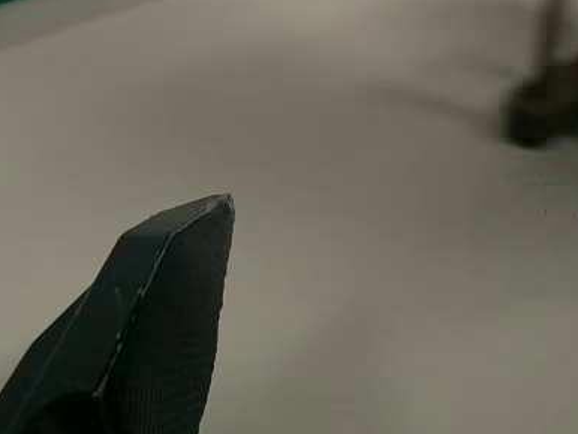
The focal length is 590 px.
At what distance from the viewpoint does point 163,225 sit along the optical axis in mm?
84

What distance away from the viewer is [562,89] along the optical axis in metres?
0.246

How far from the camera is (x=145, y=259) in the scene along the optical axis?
0.074m

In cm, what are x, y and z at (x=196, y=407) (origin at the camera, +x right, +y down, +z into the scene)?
(-1.3, 2.7, 8.8)

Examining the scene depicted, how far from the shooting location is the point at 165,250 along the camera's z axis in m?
0.076

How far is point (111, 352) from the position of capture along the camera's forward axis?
63 mm

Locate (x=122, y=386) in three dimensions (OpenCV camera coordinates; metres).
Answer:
(-0.017, 0.017, 0.064)

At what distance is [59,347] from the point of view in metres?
0.066

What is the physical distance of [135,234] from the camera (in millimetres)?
80

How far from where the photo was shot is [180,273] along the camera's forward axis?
79 mm

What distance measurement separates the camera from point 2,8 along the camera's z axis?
42.0cm

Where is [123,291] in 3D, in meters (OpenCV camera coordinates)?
(-0.018, 0.008, 0.070)
